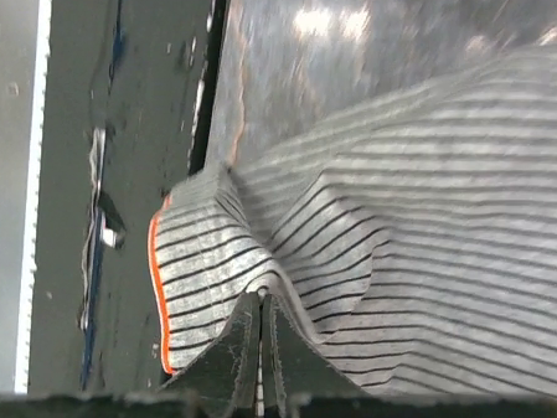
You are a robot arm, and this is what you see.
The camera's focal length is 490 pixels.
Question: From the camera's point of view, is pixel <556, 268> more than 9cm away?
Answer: yes

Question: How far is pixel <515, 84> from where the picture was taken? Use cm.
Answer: 17.4cm

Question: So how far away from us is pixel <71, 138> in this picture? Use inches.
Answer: 11.8in

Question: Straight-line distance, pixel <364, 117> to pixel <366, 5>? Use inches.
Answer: 2.0in

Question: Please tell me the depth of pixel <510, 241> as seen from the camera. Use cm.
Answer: 18.8cm

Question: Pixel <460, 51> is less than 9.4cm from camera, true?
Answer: no

